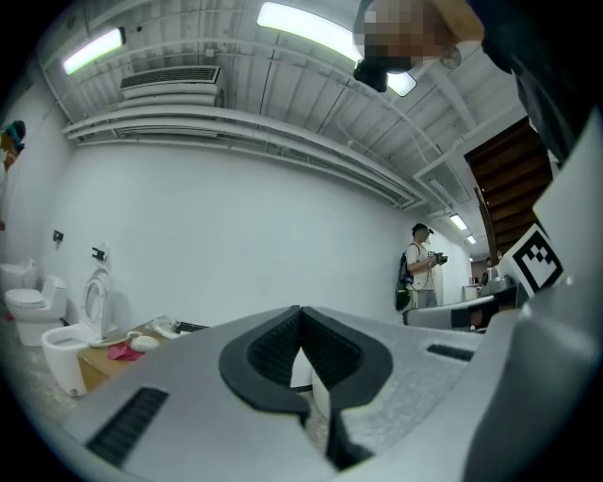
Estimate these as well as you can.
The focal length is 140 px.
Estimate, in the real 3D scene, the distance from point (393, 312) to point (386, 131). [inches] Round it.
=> 99in.
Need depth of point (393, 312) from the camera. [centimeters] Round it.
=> 172cm.
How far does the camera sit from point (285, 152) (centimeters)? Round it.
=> 163cm.
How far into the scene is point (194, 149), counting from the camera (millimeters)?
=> 1340mm.
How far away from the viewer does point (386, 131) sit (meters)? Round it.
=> 1.43m.
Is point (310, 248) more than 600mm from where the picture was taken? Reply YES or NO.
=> YES.
